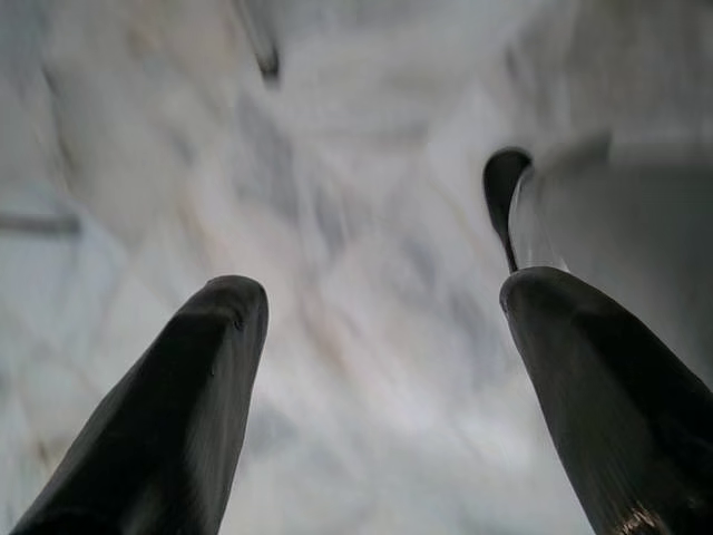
The distance from the camera to the point at (321, 162) comes out to 64cm.
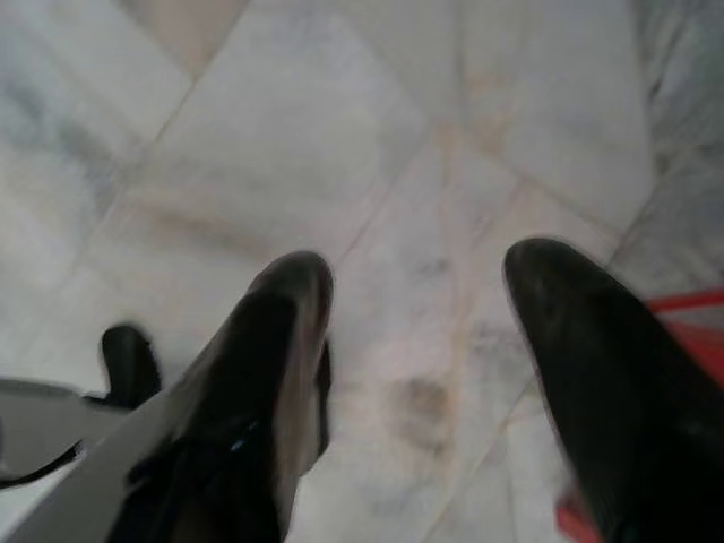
The distance from the camera to the point at (162, 243) comes out to 66cm.
